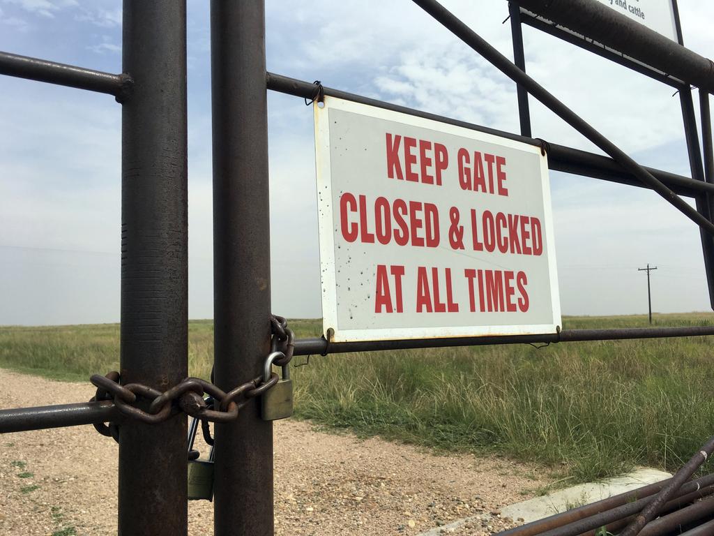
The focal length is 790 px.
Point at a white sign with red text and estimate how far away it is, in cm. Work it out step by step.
Location: (429, 228)
Opposite edges: (316, 153), (558, 316)
Span in the image = √((558 − 316)² + (316 − 153)²) = 292 px
True span ≈ 41.6 cm
Distance = focal length × true span ÷ span in the image = 790 × 41.6 ÷ 292 = 112.5 cm
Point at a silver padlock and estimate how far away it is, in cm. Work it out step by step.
Location: (199, 470)
Opposite edges: (192, 419), (203, 499)
Span in the image = √((203 − 192)² + (499 − 419)²) = 81 px
True span ≈ 9.7 cm
Distance = focal length × true span ÷ span in the image = 790 × 9.7 ÷ 81 = 94.6 cm
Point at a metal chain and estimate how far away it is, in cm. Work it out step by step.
Location: (189, 391)
Opposite edges: (95, 425), (292, 356)
Span in the image = √((292 − 95)² + (425 − 356)²) = 209 px
True span ≈ 22.2 cm
Distance = focal length × true span ÷ span in the image = 790 × 22.2 ÷ 209 = 83.9 cm
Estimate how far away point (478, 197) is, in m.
1.206
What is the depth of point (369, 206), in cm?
107.8
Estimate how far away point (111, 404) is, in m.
0.837
